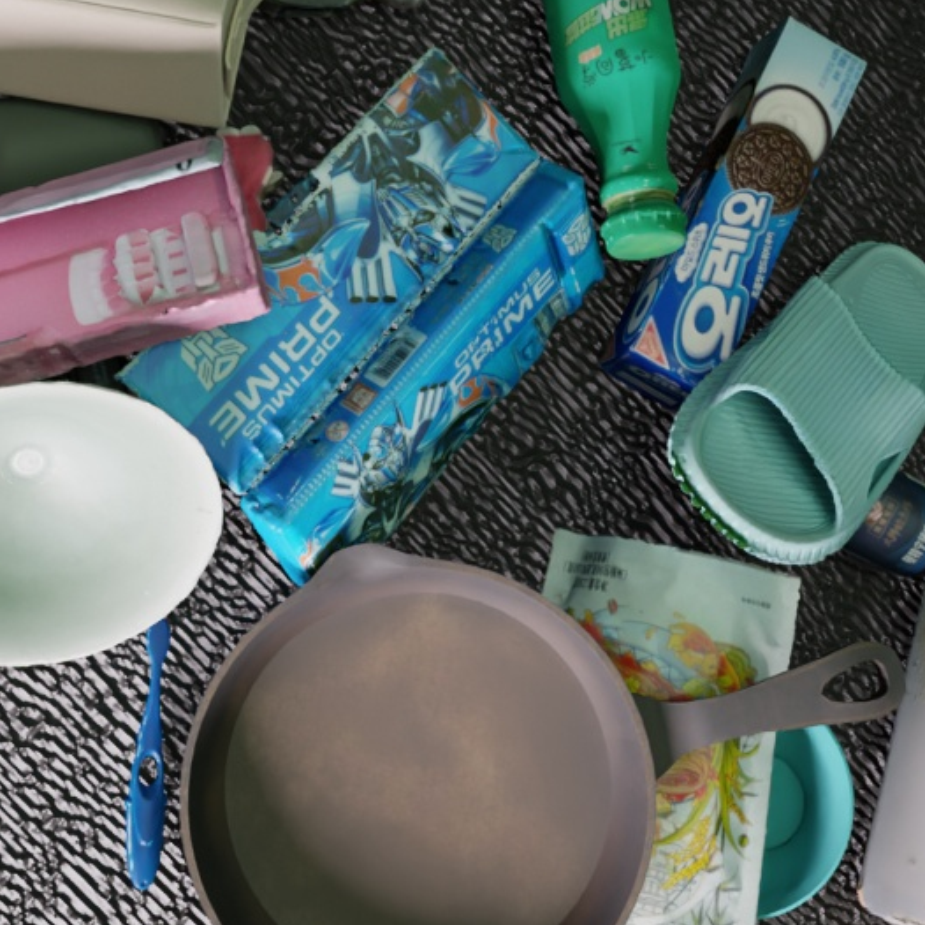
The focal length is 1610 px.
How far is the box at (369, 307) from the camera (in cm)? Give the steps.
Edge pixels: (582, 181), (257, 534)
Physical size across the line of sight ≈ 24.0 cm
Size in pixels = √((582 − 257)² + (534 − 181)²) = 480 px
Distance = focal length × physical size / size in pixels = 1610 × 24.0 / 480 = 80.5 cm
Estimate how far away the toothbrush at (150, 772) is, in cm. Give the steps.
Edge pixels: (150, 627), (144, 891)
Physical size across the line of sight ≈ 13.1 cm
Size in pixels = √((150 − 144)² + (891 − 627)²) = 264 px
Distance = focal length × physical size / size in pixels = 1610 × 13.1 / 264 = 79.9 cm
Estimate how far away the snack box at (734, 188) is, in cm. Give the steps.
Edge pixels: (823, 35), (648, 396)
Physical size across the line of sight ≈ 22.7 cm
Size in pixels = √((823 − 648)² + (396 − 35)²) = 401 px
Distance = focal length × physical size / size in pixels = 1610 × 22.7 / 401 = 91.1 cm
